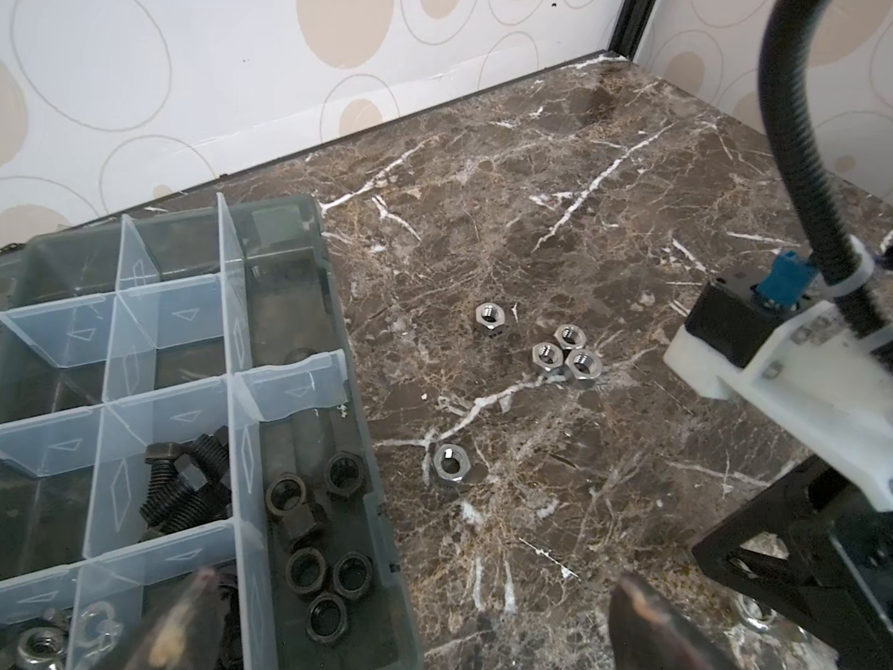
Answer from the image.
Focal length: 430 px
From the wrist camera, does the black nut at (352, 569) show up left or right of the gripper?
left
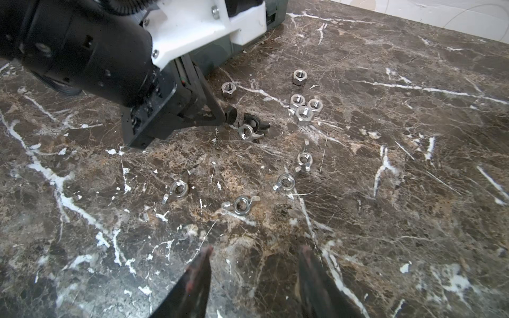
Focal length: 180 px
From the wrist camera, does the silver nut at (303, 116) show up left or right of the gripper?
right
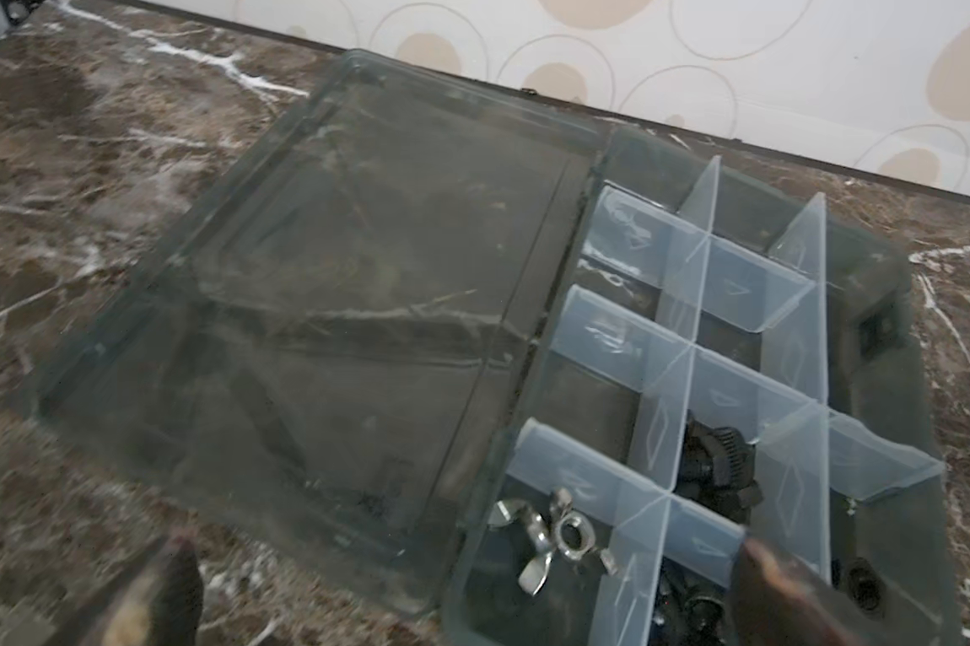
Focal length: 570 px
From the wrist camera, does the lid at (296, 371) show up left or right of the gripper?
left
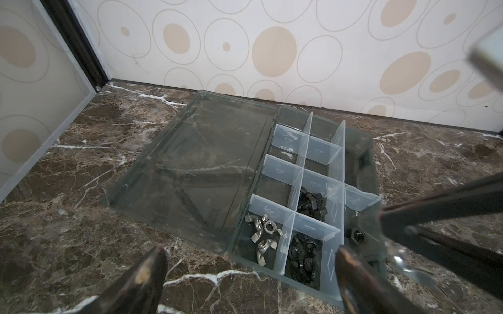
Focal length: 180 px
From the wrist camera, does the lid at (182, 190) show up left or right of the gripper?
left
